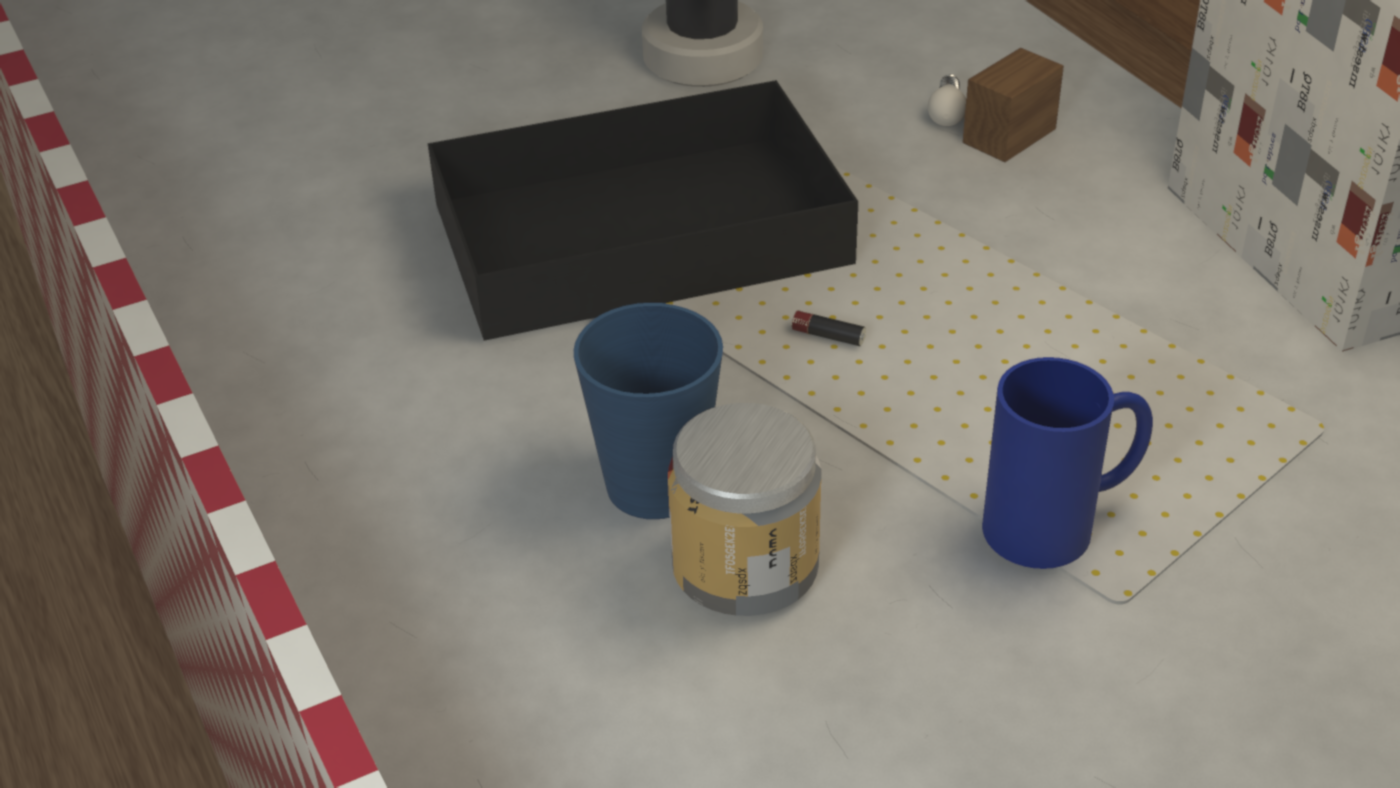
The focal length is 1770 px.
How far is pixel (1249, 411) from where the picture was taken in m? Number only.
1.16

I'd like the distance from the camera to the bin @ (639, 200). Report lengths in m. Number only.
1.36

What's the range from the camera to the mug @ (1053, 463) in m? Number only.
1.00

